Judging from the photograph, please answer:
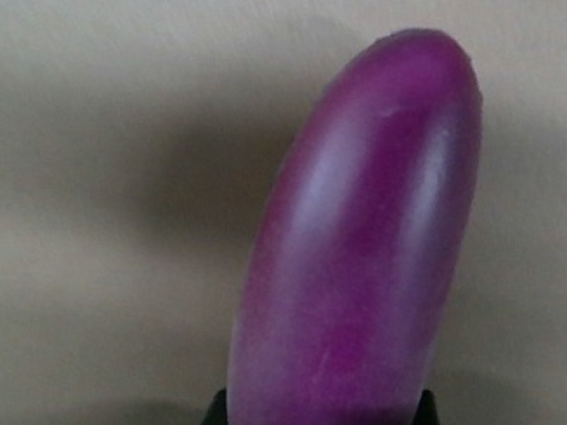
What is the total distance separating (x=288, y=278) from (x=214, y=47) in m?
0.056

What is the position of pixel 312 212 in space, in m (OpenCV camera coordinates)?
(0.005, 0.000, 0.109)

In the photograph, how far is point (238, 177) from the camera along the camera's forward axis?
149mm

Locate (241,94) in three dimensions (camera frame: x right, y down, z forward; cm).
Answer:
(-0.9, -2.5, 14.5)

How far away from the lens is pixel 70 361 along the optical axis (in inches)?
6.33

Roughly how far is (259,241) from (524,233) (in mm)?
70

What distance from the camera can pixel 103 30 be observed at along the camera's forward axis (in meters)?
0.140

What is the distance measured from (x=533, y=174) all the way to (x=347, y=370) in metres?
0.069

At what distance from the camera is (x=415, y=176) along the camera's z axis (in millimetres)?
105

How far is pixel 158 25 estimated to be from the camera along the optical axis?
5.53 inches

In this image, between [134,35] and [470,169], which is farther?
[134,35]

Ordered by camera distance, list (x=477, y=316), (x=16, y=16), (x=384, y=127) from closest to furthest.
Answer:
(x=384, y=127) < (x=16, y=16) < (x=477, y=316)

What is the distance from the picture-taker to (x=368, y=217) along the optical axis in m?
0.106

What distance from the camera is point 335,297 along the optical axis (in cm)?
11.1

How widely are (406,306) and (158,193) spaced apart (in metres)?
0.064

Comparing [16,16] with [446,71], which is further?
[16,16]

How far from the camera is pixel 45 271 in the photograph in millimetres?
155
